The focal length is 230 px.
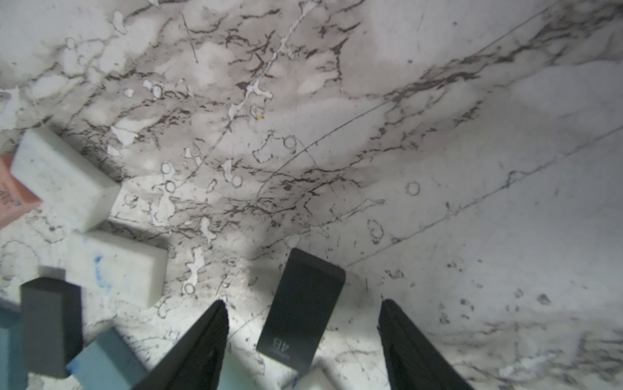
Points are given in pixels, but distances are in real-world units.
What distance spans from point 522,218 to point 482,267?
0.023 metres

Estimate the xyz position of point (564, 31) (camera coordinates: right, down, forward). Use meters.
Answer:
(0.091, -0.055, 0.084)

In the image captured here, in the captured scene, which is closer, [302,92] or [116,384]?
[302,92]

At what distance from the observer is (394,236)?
102mm

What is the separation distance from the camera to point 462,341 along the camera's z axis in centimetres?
10.6

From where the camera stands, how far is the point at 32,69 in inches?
4.24

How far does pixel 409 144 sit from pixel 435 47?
1.38 inches

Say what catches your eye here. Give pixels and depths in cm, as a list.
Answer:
- table (486,161): 9.3 cm
- black eraser (299,310): 10.2 cm

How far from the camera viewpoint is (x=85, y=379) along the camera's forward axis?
119 millimetres

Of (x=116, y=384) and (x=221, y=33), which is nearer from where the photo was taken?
(x=221, y=33)

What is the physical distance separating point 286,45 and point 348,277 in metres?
0.096

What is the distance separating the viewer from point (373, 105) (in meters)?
0.094

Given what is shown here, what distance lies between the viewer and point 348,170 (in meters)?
0.099

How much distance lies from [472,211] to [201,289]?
12.5 cm

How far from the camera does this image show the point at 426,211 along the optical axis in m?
0.099

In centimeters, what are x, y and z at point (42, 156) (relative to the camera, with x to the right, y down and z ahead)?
(-12.3, -1.7, 10.3)

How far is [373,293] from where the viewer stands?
10.7 cm
